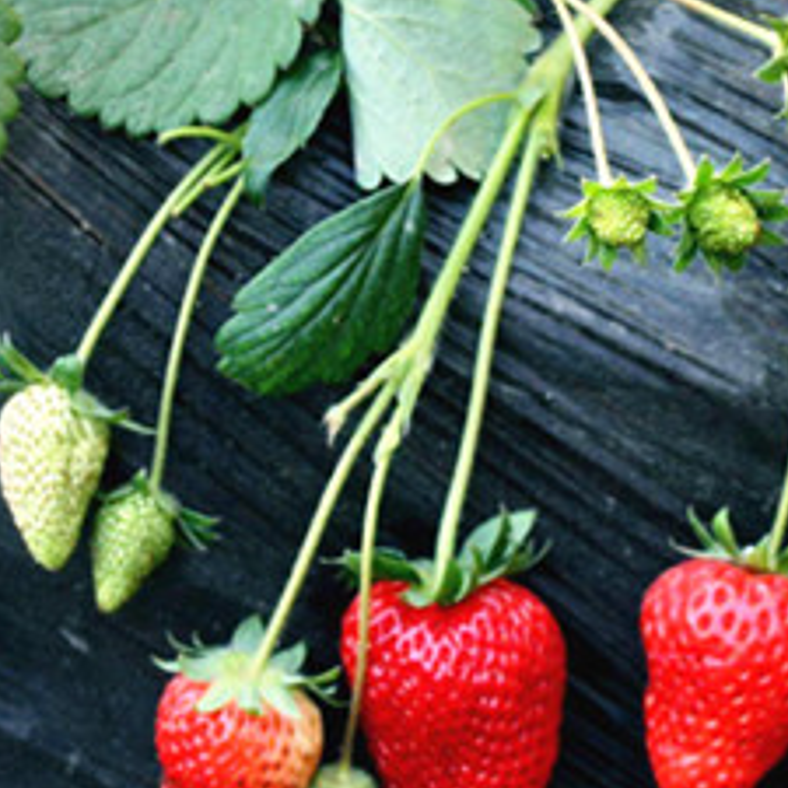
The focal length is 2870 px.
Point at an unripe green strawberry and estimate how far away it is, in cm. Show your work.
Pixel: (47, 450)
Edges: (8, 341), (57, 569)
Size in the image = √((57 − 8)² + (569 − 341)²) = 233 px
True size ≈ 3.5 cm
Depth = focal length × true size ÷ size in the image = 2870 × 3.5 ÷ 233 = 43.1 cm
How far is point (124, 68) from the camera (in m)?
0.435
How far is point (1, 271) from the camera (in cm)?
45.1
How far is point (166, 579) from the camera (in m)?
0.448
